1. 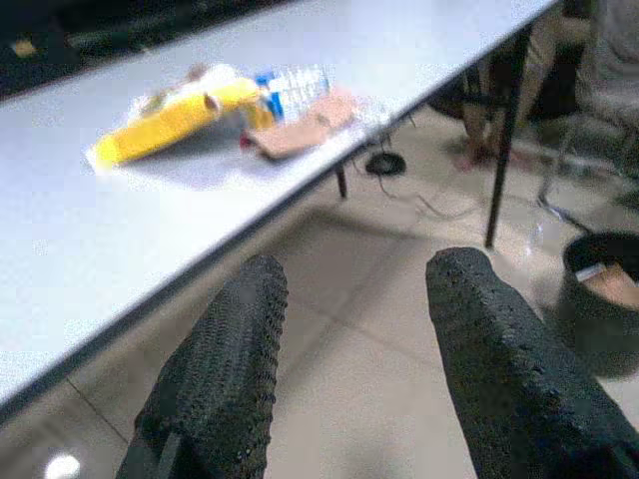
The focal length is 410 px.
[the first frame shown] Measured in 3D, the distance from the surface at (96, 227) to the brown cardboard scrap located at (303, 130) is 21.1 cm.
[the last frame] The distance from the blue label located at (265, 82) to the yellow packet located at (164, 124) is 13.1 cm.
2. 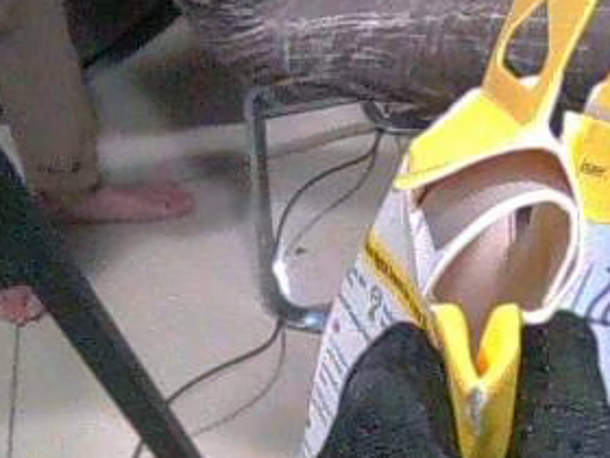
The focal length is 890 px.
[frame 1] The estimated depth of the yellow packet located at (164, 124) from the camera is 41.0 cm.
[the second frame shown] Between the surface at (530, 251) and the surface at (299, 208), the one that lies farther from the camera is the surface at (299, 208).
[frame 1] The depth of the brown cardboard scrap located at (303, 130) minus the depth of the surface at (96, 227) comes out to 7.4 cm.
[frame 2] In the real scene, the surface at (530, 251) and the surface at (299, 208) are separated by 112.1 cm, point to point.
